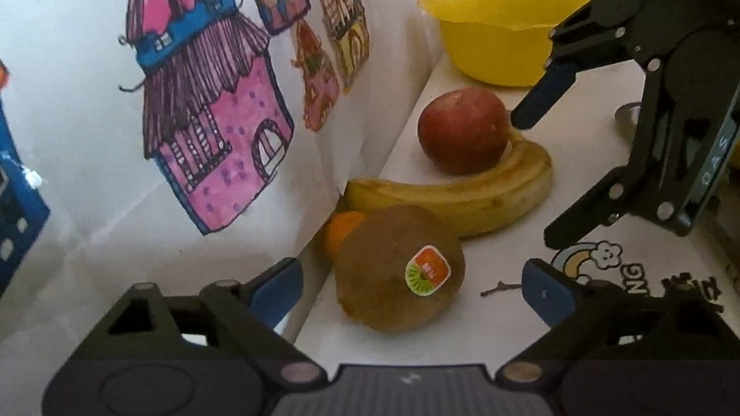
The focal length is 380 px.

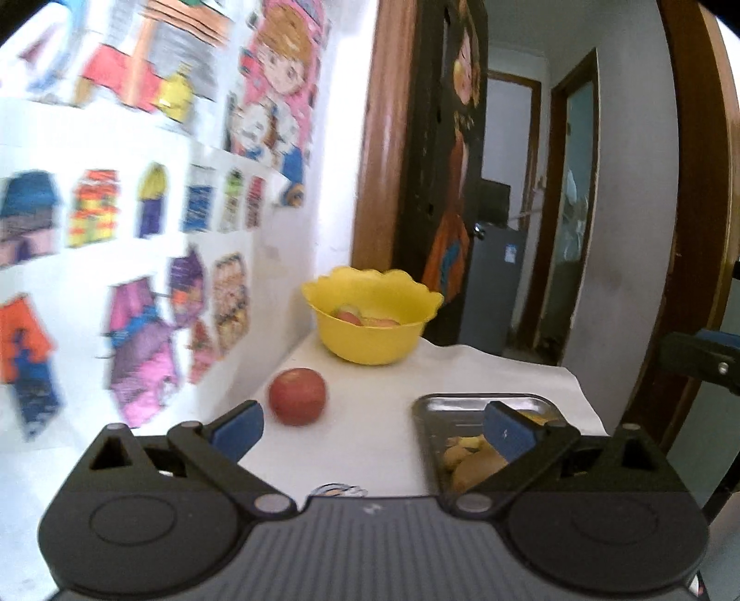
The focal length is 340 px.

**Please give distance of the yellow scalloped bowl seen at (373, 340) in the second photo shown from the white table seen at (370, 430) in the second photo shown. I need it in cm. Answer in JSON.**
{"estimate_cm": 14.4}

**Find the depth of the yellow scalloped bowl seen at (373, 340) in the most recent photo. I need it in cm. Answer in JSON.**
{"estimate_cm": 49.1}

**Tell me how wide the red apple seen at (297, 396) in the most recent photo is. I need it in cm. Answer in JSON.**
{"estimate_cm": 6.7}

